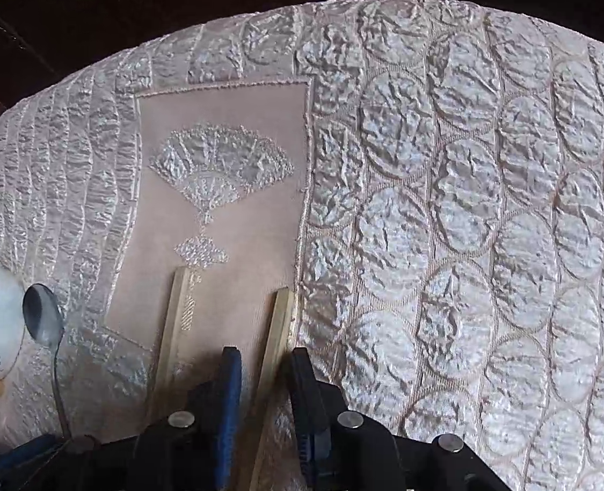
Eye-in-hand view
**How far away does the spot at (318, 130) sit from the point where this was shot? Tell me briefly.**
13.4 centimetres or so.

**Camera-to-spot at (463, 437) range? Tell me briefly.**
9.4 centimetres.

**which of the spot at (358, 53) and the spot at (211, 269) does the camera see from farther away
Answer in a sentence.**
The spot at (211, 269) is further away.

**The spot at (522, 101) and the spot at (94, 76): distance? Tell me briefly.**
Approximately 24.3 centimetres.

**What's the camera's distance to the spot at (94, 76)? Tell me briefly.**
Estimated at 16.9 centimetres.

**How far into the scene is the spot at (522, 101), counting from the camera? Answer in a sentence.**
Its depth is about 10.4 centimetres.

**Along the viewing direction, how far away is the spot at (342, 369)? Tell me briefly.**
11.5 centimetres.

